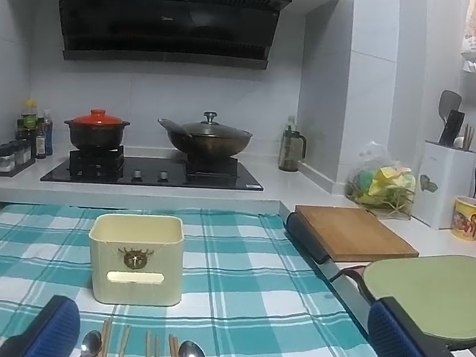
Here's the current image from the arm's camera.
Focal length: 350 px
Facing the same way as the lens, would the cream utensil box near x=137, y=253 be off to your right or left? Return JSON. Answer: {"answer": "left"}
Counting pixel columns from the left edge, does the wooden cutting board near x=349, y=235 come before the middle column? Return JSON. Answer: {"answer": "no"}
